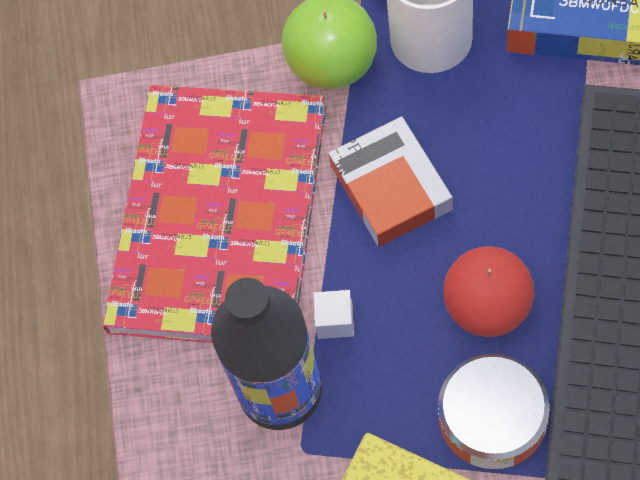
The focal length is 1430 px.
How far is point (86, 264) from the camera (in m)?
2.253
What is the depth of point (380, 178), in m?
1.194
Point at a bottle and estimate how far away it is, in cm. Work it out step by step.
Pixel: (267, 354)
Opposite edges: (225, 371), (308, 334)
Apparent size = √((308 - 225)² + (371 - 334)²) = 91 px
Real size ≈ 6.5 cm
Depth = focal length · real size / apparent size = 1430 · 6.5 / 91 = 102.1 cm
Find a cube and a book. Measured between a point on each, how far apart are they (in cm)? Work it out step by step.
Cube: pixel (333, 314), depth ≈ 114.4 cm
Book: pixel (213, 206), depth ≈ 120.6 cm
Gap in the image plane ≈ 13.4 cm
Depth gap = 120.6 - 114.4 = 6.2 cm
Straight-line distance = √(gap in the image plane² + depth gap²) = √(13.4² + 6.2²) = 14.8 cm
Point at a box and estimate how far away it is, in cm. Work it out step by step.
Pixel: (390, 181)
Opposite edges: (364, 135), (418, 226)
Apparent size = √((418 - 364)² + (226 - 135)²) = 106 px
Real size ≈ 9.1 cm
Depth = focal length · real size / apparent size = 1430 · 9.1 / 106 = 122.8 cm
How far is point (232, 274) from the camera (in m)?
1.179
